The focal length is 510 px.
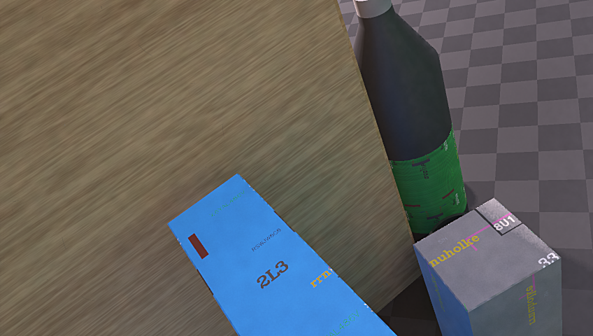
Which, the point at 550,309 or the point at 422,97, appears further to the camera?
the point at 422,97

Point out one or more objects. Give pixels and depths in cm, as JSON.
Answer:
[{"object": "bottle", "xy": [410, 115], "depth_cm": 45.3}]

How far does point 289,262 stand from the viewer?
26.1cm

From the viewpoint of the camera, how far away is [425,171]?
500 millimetres

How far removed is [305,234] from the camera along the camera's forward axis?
0.446 meters

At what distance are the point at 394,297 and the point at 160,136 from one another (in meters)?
0.347

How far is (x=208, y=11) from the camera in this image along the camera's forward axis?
312 mm

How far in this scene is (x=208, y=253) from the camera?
286 millimetres

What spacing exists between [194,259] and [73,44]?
0.137 metres

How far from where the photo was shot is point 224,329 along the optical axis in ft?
1.451

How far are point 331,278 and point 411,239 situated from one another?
1.035 feet

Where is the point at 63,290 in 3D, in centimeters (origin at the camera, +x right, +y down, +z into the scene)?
(-15.7, 8.3, 34.2)

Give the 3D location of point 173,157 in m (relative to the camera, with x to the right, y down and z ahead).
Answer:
(-0.083, -0.007, 0.343)

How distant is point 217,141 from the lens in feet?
1.170

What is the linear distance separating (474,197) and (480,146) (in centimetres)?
9.0

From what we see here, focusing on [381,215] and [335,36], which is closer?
[335,36]

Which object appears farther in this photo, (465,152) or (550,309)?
(465,152)

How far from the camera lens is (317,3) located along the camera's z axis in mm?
351
